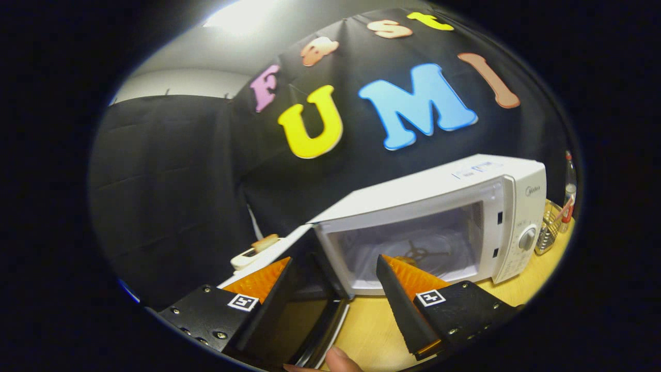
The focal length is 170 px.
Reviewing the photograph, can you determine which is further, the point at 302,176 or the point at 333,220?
the point at 302,176

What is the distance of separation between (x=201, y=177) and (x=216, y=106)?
0.59 metres

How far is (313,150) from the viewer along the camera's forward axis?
2.083ft

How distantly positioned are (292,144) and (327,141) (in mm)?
172

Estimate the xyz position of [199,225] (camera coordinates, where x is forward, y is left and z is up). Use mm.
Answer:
(594, 639, -177)

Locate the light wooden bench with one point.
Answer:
(377, 330)

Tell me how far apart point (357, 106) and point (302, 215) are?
0.56 m

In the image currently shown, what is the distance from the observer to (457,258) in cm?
25.9

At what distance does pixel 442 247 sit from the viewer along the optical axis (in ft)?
1.05

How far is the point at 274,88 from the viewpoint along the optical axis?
675 mm

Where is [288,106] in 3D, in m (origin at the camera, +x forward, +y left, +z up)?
(0.653, 0.209, 0.446)

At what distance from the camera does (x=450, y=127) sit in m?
0.38

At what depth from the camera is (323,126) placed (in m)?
0.60

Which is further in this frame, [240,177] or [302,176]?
[240,177]

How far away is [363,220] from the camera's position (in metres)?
0.23

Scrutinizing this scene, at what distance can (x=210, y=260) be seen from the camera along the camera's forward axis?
22.79 inches

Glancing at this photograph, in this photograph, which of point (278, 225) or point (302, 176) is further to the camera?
point (278, 225)

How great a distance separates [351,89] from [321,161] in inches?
13.27
